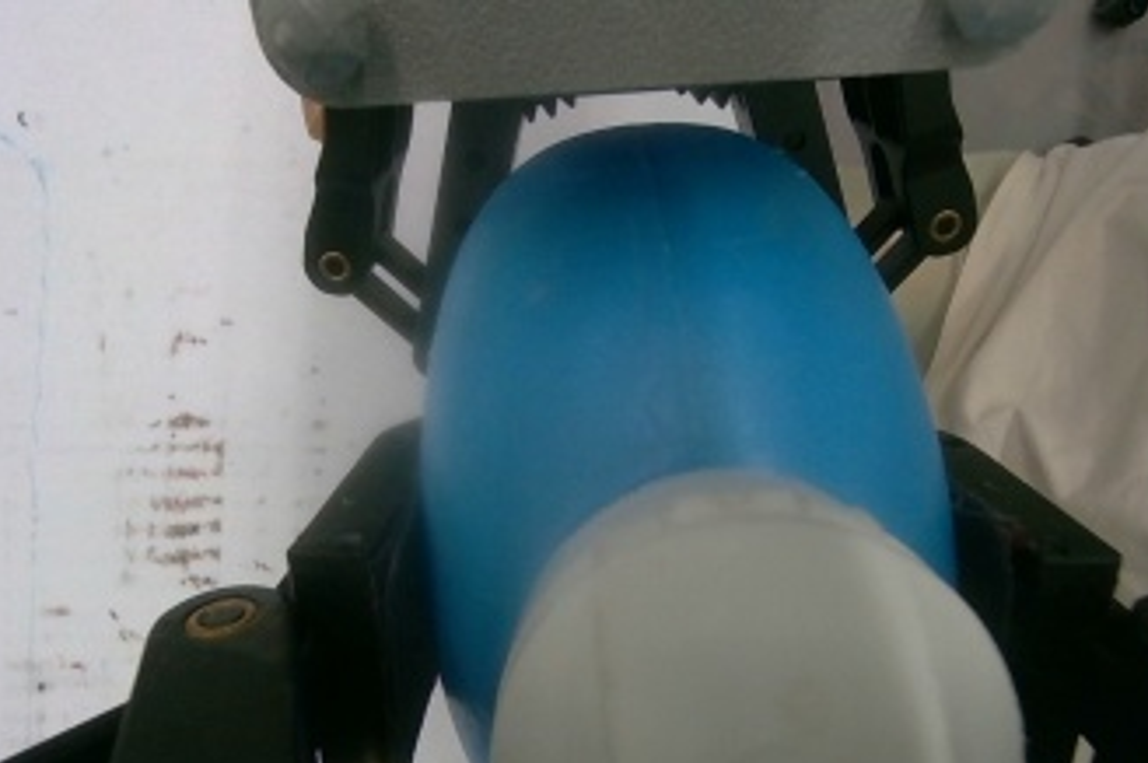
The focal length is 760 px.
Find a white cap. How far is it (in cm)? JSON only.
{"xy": [757, 691], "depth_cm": 5.3}
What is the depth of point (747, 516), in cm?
6.0
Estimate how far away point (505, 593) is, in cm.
7.5
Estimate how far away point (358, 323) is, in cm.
31.7
